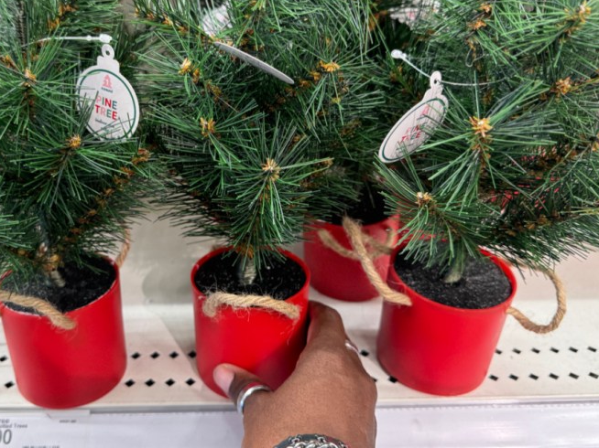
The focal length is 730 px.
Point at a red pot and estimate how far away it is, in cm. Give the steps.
Pixel: (249, 334)
Edges: (196, 337), (304, 332)
Span in the image = √((304 − 196)² + (337 − 332)²) = 108 px
True span ≈ 7.6 cm
Distance = focal length × true span ÷ span in the image = 730 × 7.6 ÷ 108 = 51.4 cm
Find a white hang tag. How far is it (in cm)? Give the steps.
Pixel: (109, 98)
Edges: (103, 46), (119, 138)
Span in the image = √((119 − 103)² + (138 − 46)²) = 93 px
True span ≈ 5.5 cm
Distance = focal length × true span ÷ span in the image = 730 × 5.5 ÷ 93 = 43.2 cm
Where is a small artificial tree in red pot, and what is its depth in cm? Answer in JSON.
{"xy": [25, 141], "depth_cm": 43.8}
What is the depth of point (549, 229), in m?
0.46
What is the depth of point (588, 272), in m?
0.66
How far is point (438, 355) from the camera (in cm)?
51.3
